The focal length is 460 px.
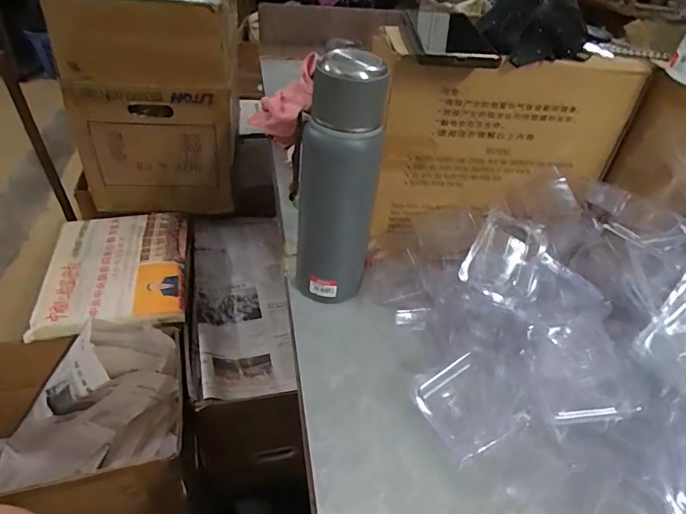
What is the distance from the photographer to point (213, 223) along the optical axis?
4.089 ft

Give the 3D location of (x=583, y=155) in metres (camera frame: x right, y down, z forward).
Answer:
(0.285, -0.121, 0.547)

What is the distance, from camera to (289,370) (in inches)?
35.59

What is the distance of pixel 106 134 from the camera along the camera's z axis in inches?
40.96

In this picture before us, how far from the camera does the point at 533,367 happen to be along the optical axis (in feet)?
1.572

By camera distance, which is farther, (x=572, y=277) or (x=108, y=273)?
(x=108, y=273)

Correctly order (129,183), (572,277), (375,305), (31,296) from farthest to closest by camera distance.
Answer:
(31,296), (129,183), (375,305), (572,277)

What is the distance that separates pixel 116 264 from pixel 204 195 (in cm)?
28.6

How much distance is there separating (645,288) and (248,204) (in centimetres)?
96.4

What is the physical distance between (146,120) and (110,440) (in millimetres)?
741

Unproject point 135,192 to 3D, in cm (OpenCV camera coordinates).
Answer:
(-51.2, -15.9, 113.5)

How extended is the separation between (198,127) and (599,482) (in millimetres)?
965

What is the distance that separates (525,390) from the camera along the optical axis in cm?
46.9

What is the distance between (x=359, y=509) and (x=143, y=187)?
0.977 m

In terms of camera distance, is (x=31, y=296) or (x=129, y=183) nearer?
(x=129, y=183)

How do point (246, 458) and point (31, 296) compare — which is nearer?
point (246, 458)

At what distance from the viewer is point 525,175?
1.870 ft

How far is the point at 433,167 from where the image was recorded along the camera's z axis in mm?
554

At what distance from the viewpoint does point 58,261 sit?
974 mm

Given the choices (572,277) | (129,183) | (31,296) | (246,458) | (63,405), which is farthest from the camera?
(31,296)

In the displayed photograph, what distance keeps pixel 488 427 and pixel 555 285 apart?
168 millimetres

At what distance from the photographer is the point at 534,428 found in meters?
0.448

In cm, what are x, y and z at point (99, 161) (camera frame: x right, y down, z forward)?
(-57.0, -22.5, 107.7)
